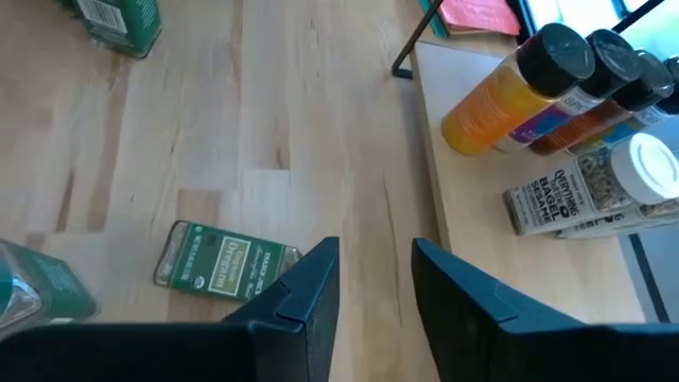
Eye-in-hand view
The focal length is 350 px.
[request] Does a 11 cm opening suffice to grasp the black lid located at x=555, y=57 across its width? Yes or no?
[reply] yes
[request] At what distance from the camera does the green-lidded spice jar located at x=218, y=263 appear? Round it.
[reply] about 21 cm
